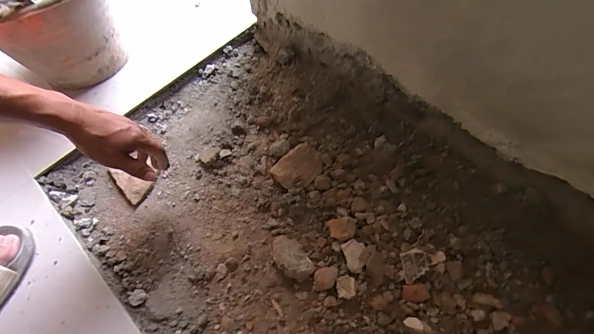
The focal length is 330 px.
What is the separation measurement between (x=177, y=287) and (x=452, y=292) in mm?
409

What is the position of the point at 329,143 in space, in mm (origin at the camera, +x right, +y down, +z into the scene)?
(60, -45, 613)

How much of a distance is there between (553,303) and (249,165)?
1.684 ft

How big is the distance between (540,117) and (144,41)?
4.876 feet

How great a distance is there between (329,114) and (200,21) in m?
0.818

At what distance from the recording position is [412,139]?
58.9cm

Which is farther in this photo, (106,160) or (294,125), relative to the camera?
(294,125)

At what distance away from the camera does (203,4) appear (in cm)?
113.5

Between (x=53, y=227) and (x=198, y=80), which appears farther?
(x=198, y=80)

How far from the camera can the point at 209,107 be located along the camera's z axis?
0.665 metres

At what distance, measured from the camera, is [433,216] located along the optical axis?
1.785 ft

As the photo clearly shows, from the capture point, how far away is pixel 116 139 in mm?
404

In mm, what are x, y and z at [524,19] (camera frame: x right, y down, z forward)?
(232, -150, 334)

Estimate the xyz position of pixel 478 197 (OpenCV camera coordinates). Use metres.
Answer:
(0.298, 0.050, 0.538)

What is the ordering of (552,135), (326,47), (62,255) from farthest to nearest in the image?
1. (326,47)
2. (62,255)
3. (552,135)

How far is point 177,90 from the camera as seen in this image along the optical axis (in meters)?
0.669

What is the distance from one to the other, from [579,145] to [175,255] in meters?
0.562

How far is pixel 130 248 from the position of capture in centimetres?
52.8

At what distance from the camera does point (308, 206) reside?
54.8 cm

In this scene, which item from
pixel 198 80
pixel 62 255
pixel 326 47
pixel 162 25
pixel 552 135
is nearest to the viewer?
pixel 552 135

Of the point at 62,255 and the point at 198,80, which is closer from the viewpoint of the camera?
the point at 62,255

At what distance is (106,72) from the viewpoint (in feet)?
2.121

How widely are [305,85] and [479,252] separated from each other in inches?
16.87
